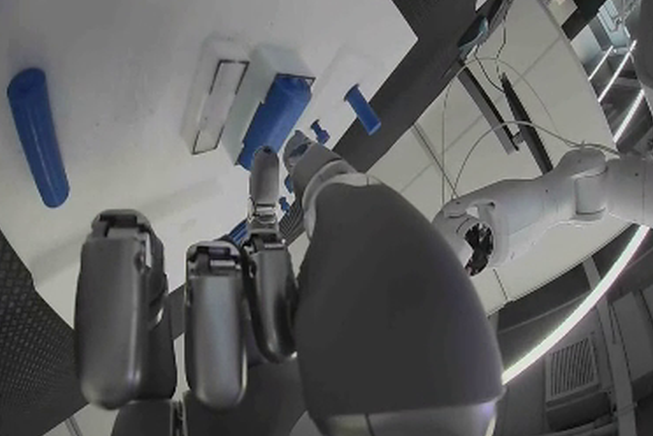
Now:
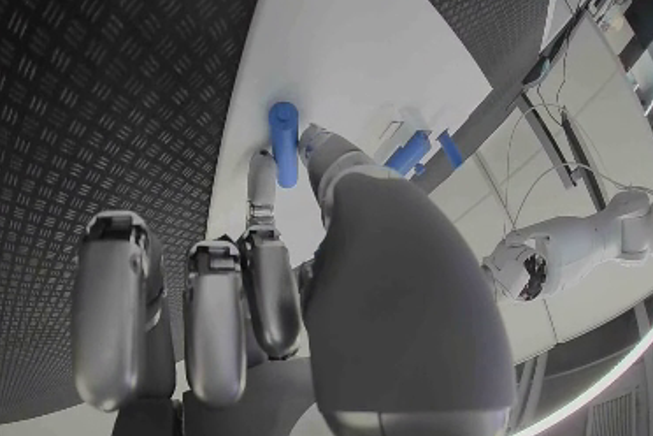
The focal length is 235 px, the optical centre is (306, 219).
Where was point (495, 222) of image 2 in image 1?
[435, 192]
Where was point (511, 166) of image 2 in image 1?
[450, 135]
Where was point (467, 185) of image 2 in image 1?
[407, 158]
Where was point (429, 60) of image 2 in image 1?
out of view
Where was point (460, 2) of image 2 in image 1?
out of view
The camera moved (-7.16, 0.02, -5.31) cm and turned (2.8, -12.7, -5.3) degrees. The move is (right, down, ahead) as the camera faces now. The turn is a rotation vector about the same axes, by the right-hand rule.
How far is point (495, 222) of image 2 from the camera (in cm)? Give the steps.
In image 1: (435, 192)
Lens distortion: too large to triangulate
Depth by eye ~ 134.5 cm
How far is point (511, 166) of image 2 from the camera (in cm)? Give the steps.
In image 1: (450, 135)
Lens distortion: too large to triangulate
Depth by eye ~ 115.0 cm
